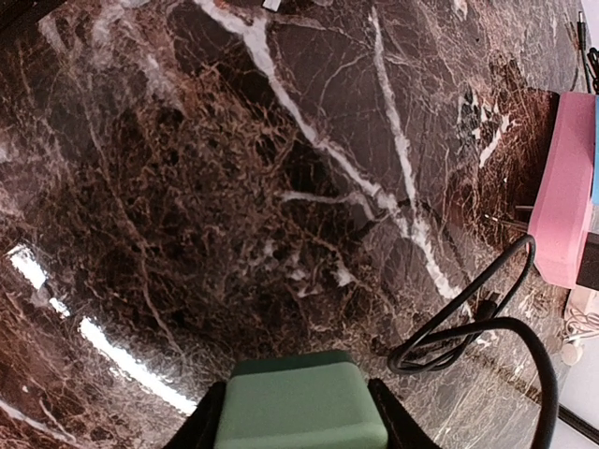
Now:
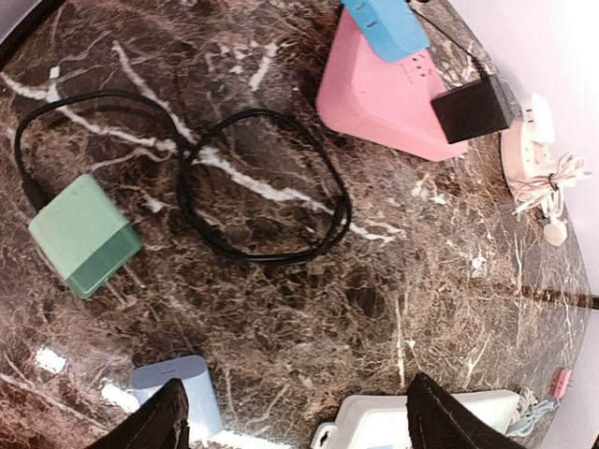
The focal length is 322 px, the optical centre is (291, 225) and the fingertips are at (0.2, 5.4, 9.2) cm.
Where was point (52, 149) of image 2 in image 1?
[228, 135]
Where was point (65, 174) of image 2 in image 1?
[236, 190]
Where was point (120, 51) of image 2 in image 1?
[377, 30]
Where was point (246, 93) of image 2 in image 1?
[474, 167]
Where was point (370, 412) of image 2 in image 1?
out of view
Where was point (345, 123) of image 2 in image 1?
[547, 254]
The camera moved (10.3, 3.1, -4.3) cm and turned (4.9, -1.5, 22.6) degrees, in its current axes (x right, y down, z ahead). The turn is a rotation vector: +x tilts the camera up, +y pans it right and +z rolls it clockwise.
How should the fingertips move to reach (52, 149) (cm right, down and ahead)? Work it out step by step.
Match in image 1: (228, 135)
Lens distortion: too large to triangulate
Depth: about 13.4 cm
Right of the camera: about -12.6 cm
Down from the camera: about -4.0 cm
Offset = (right, down, depth) - fingertips = (-12.6, -4.0, 13.4) - (0.2, 5.4, 9.2) = (-12.8, -9.4, 4.2) cm
Between the fingers? no
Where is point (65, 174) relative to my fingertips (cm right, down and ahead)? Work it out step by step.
Match in image 1: (236, 190)
Lens distortion: too large to triangulate
Depth: about 13.8 cm
Right of the camera: about -11.9 cm
Down from the camera: about -2.7 cm
Offset = (right, down, depth) - fingertips = (-11.9, -2.7, 13.8) - (0.2, 5.4, 9.2) = (-12.1, -8.1, 4.6) cm
Between the fingers? no
